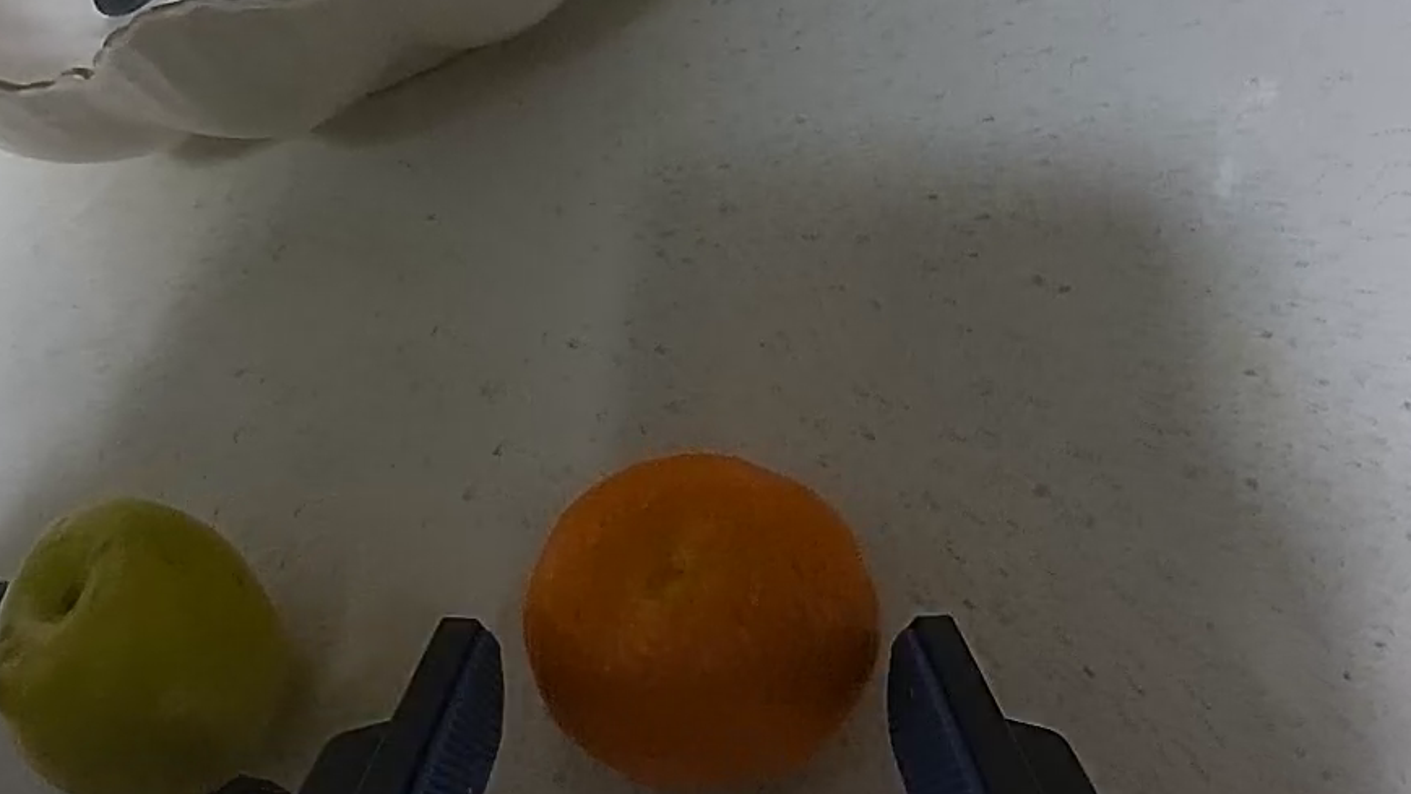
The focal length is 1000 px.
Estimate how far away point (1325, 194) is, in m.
0.166
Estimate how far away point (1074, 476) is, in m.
0.149
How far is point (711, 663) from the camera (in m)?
0.111
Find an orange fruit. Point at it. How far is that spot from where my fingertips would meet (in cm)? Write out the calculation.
Where the fingertips would meet: pixel (704, 647), depth ≈ 12.9 cm
Orange fruit: pixel (702, 606), depth ≈ 11.3 cm
Forward = object depth - fingertip depth = 11.3 - 12.9 = -1.6 cm
Right of the fingertips ≈ 0.0 cm
Down from the fingertips ≈ -1.0 cm
Total distance = sqrt(forward^2 + right^2 + down^2) = sqrt((-1.6)^2 + 0.0^2 + (-1.0)^2) = 1.9 cm
